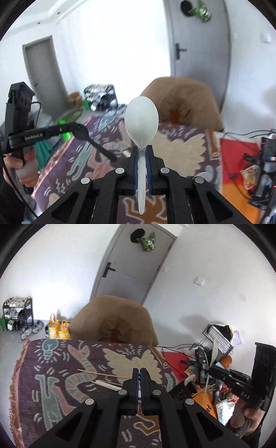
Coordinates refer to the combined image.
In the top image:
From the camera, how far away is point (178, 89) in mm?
602

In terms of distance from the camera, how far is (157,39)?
4.206 ft

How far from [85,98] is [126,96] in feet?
3.02

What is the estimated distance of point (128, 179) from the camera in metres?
0.07

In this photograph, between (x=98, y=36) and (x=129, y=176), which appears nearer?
(x=129, y=176)

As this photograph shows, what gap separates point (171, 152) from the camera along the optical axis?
38.2cm

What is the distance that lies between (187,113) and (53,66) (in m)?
2.81

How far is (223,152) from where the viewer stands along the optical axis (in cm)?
32.4

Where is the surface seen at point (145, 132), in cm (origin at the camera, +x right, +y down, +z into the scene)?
(0.8, 2.1, 11.3)

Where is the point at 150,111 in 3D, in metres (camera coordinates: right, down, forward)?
(0.013, -0.001, 0.117)

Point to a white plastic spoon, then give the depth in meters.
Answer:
(141, 123), 0.114 meters

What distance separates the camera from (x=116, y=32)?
1.40 metres

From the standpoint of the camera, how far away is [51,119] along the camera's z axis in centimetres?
129.9

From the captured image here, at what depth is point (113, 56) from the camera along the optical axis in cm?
166.7

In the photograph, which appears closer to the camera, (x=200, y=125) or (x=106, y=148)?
(x=106, y=148)

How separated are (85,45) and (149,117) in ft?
7.46

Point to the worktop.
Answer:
(185, 150)

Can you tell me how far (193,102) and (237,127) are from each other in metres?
0.84

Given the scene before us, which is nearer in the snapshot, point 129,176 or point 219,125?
point 129,176
